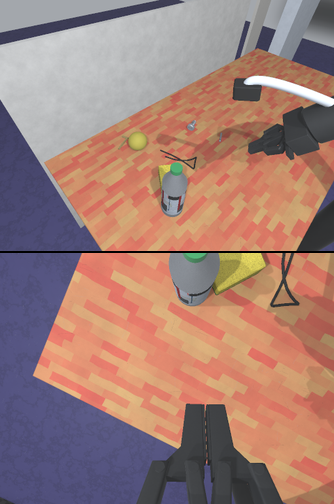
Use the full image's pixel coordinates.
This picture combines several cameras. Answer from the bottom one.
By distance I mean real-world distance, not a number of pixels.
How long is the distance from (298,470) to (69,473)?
1551mm

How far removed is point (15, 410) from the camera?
1508 mm

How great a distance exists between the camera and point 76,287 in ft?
1.425

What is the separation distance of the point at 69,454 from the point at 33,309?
97.1 centimetres

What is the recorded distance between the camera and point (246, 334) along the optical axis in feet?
1.363

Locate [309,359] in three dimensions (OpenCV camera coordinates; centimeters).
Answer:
(29.4, -3.9, 41.1)

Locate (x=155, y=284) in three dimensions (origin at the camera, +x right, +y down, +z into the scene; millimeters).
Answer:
(-21, -185, 417)

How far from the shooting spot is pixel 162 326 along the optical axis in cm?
43.1

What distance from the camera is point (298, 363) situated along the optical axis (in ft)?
1.362

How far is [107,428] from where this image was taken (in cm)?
146.7

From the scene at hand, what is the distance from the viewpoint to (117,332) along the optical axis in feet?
1.451

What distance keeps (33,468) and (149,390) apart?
1568 mm

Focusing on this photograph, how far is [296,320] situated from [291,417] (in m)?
0.205

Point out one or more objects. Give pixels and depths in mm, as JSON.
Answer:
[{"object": "sponge", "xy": [236, 270], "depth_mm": 359}, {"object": "bottle", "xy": [193, 275], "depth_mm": 253}]

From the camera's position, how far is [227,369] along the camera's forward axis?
0.433 m
